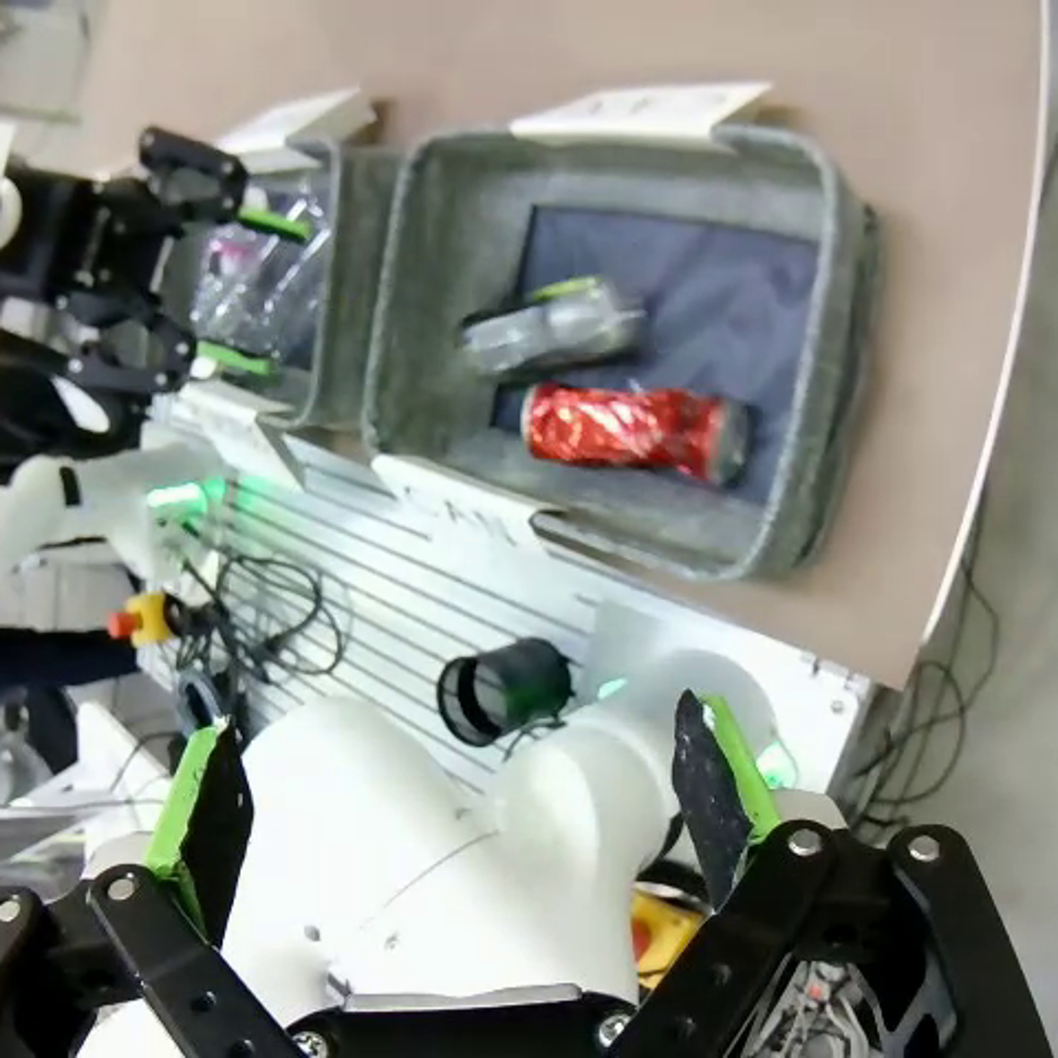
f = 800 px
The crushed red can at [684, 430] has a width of 4.4 cm.
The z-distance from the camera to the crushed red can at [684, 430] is 44.8 cm.
